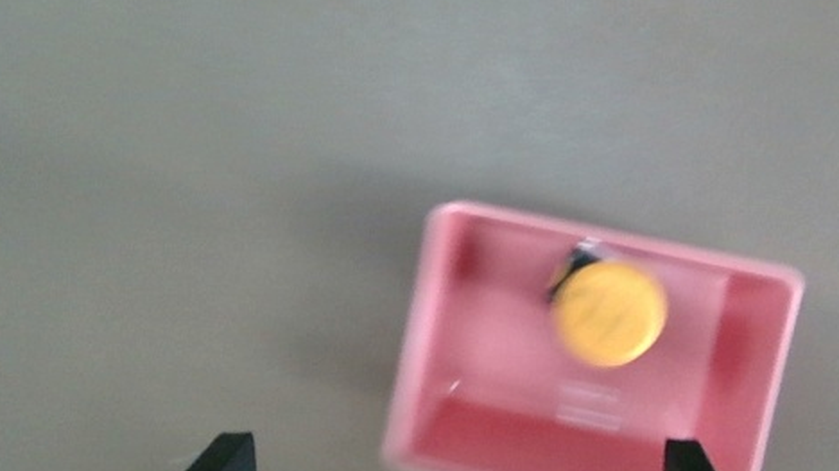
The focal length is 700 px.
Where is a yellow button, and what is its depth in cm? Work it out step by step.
Position in the image: (608, 308)
Endpoints: (565, 341), (656, 281)
Size in pixels = √((656 - 565)² + (341 - 281)²) = 109 px
Actual size ≈ 4.1 cm
Depth = focal length · actual size / size in pixels = 700 · 4.1 / 109 = 26.3 cm
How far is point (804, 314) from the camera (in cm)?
33.4
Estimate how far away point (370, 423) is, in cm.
34.7
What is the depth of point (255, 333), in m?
0.348
